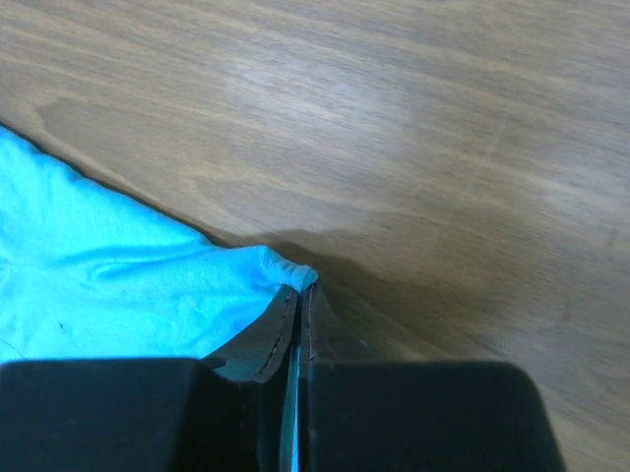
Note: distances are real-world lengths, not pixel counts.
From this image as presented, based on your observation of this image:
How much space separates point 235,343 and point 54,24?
195 mm

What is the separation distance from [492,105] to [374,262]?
0.222ft

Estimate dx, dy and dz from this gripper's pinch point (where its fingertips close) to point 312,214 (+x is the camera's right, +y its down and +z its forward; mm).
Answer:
(3, -29, 8)

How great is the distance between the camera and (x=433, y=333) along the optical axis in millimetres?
149

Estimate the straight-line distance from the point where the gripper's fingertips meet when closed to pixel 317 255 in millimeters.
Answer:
18

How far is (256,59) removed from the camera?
150 millimetres

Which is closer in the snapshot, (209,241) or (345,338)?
(345,338)

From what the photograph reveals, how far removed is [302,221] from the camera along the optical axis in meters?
0.160

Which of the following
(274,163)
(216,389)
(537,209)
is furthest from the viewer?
(274,163)

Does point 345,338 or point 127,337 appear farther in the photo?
point 127,337

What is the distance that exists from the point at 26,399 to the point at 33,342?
271 mm

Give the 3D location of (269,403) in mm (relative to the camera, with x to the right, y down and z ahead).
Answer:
(-6, 22, 52)

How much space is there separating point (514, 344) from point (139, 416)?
0.456 feet

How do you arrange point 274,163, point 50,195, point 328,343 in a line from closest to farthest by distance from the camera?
point 328,343
point 274,163
point 50,195

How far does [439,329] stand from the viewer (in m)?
0.148

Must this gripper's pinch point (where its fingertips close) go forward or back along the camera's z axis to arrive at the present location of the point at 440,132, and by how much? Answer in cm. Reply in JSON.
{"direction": "back", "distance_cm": 1.8}

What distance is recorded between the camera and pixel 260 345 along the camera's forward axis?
0.277ft

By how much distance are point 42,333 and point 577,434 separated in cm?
28.3

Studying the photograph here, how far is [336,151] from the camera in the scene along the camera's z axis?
0.147 meters

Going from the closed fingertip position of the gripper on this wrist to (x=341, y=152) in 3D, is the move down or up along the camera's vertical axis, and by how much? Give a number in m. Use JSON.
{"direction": "up", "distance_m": 0.051}

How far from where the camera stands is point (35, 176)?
20.5cm

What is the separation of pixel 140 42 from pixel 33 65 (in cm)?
7.5

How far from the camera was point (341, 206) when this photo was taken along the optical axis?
15.1 centimetres

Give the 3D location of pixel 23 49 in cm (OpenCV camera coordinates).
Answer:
(-15.2, -9.8, 19.9)

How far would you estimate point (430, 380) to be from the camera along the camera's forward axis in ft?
0.107

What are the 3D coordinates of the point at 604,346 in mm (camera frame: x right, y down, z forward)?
(95, 36, 127)
